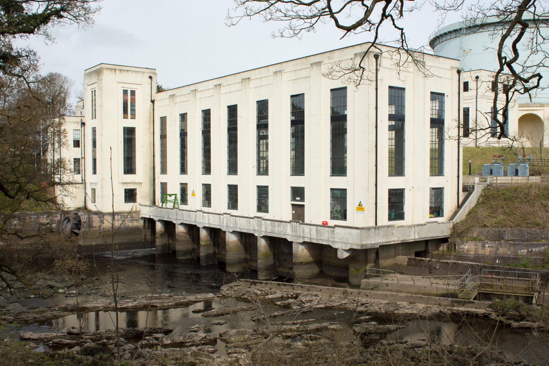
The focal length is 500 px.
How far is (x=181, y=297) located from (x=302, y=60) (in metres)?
16.3

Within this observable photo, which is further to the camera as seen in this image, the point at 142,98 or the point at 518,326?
the point at 142,98

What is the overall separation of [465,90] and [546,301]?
27352mm

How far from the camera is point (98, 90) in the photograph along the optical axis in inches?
1958

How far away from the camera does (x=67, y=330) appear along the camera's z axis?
21.4 metres

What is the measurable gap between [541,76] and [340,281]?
23714 mm

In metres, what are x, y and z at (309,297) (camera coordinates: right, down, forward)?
(1.79, 5.85, 25.54)

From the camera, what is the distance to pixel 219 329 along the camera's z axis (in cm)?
2161

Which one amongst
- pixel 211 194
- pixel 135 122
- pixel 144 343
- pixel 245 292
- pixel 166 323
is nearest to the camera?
pixel 144 343

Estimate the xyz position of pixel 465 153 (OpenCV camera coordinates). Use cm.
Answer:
(1667, -261, 4339)

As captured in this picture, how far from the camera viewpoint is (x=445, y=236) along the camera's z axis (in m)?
29.8

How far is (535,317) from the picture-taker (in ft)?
61.5

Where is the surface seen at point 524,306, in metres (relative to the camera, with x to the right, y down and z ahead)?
(10.55, 5.22, 20.69)

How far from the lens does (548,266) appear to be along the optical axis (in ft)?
78.0

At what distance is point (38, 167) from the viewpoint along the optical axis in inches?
798

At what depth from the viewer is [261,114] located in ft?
117

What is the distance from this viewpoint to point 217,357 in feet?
56.8

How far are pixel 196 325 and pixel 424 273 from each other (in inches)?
483

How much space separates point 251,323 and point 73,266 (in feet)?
25.2

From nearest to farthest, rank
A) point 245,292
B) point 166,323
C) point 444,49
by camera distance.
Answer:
1. point 166,323
2. point 245,292
3. point 444,49

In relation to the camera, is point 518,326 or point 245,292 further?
point 245,292

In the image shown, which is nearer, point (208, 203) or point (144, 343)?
point (144, 343)

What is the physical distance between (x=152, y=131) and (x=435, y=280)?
34.1 m
